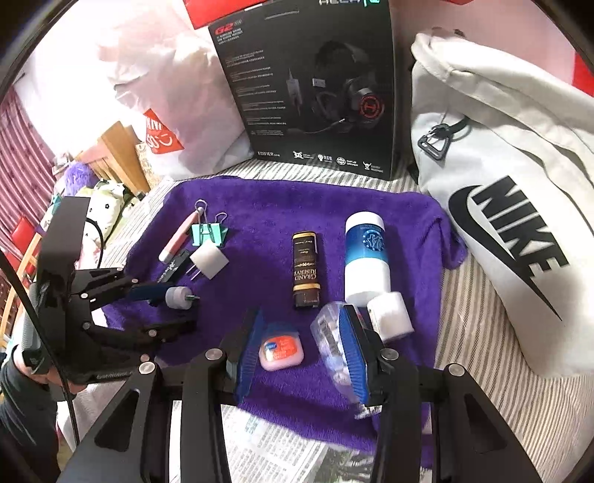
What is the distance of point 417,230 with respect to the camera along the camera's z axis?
18.7 cm

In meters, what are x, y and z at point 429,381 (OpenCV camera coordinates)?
(0.047, 0.047, 0.065)

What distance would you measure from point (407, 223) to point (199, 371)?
7.78 inches

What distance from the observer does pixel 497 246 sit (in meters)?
0.13

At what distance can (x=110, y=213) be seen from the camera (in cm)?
76.3

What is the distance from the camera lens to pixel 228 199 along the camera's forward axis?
0.886ft

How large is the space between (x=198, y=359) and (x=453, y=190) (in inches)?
8.71

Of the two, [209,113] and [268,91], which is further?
[209,113]

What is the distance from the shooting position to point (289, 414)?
0.453 ft

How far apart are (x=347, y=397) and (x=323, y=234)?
151mm

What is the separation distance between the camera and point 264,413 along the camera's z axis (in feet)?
0.46

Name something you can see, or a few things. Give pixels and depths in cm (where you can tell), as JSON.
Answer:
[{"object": "white Nike bag", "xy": [501, 208]}, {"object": "pill bottle", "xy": [367, 263], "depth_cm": 16.3}, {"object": "grey adapter", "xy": [178, 297], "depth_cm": 19.5}, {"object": "Vaseline tub", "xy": [281, 350], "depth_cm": 15.4}, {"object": "black headset box", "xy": [316, 85], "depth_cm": 19.4}]

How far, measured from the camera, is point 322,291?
193mm

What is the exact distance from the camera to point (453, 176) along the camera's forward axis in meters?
0.17

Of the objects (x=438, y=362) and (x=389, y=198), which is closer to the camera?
(x=438, y=362)

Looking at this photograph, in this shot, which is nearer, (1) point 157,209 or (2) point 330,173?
(2) point 330,173

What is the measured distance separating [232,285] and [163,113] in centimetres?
23.1

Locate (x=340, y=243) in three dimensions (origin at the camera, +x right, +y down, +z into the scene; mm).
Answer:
(37, -9, 216)
